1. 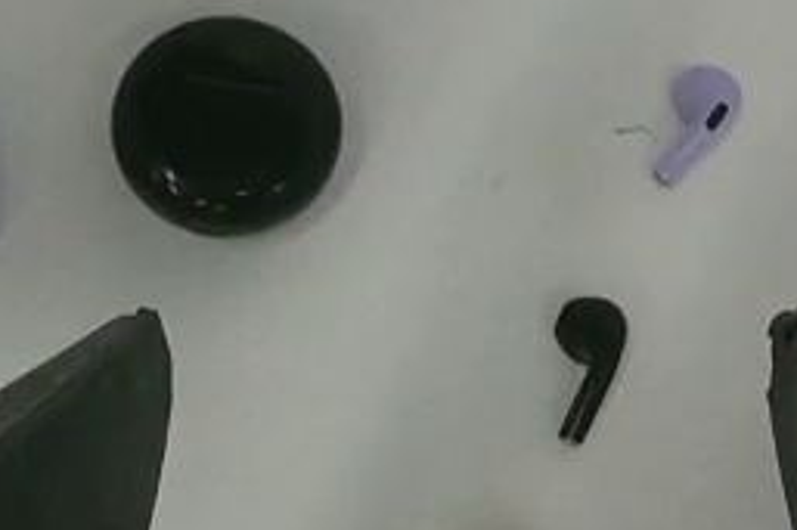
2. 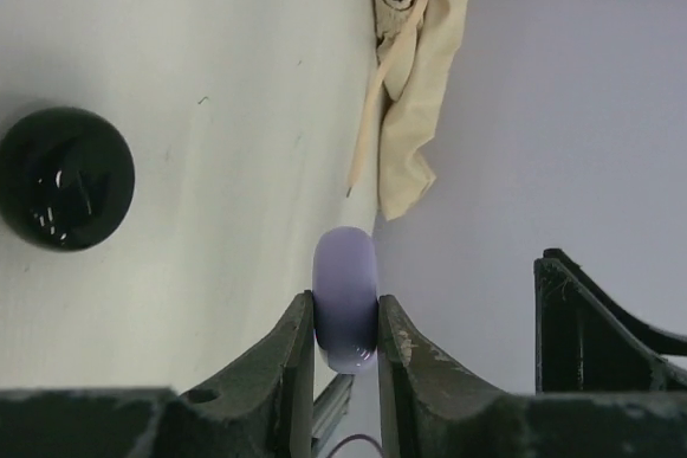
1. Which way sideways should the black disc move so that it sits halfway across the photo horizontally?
Right.
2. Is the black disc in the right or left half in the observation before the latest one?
Left.
